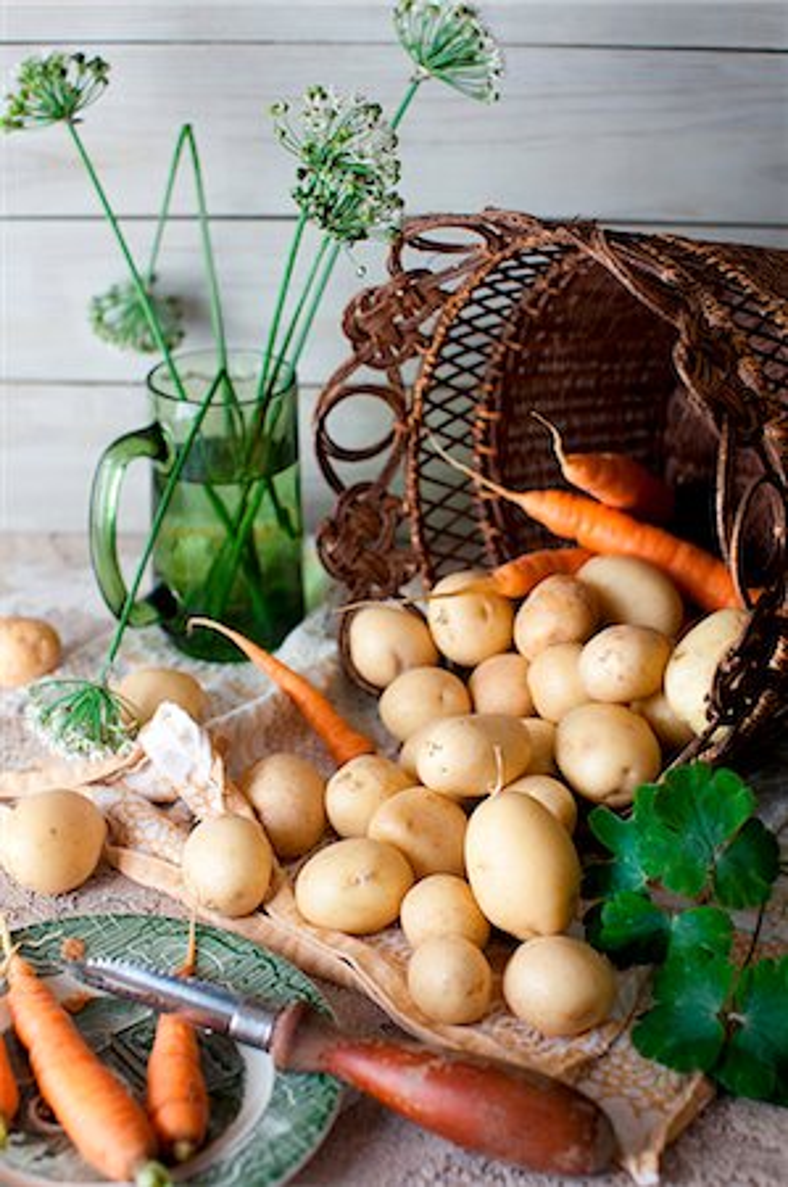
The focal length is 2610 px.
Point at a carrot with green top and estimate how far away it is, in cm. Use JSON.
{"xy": [177, 1080], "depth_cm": 84.3}
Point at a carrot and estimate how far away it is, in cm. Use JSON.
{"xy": [620, 536], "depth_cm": 106.6}
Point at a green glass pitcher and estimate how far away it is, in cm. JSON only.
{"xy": [212, 505], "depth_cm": 108.6}
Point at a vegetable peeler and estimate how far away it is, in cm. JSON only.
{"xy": [388, 1072], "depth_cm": 83.6}
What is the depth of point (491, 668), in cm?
103.7
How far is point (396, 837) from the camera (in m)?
0.948
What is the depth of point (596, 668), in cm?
99.0
